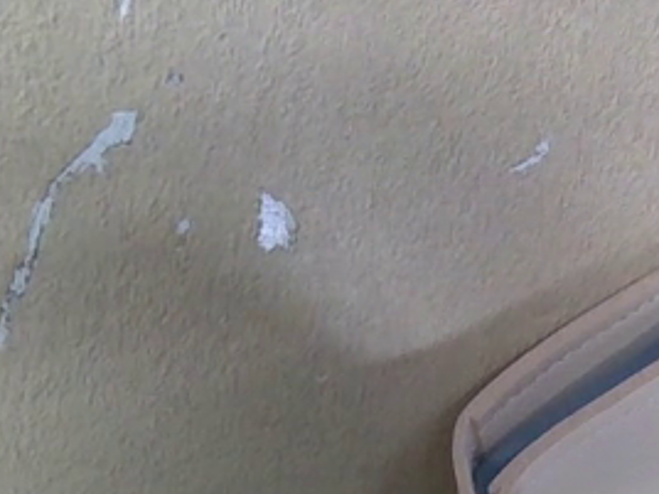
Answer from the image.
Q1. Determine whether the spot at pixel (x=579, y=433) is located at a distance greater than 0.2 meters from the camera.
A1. nope

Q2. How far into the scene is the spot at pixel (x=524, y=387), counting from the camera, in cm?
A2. about 15.3 centimeters

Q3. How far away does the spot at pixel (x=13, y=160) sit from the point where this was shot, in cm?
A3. about 12.3 centimeters

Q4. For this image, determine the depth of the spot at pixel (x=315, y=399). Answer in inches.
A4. about 5.7 inches

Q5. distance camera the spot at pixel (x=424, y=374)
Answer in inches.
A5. about 5.9 inches

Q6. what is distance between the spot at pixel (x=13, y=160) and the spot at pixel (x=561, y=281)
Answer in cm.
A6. about 7.4 centimeters

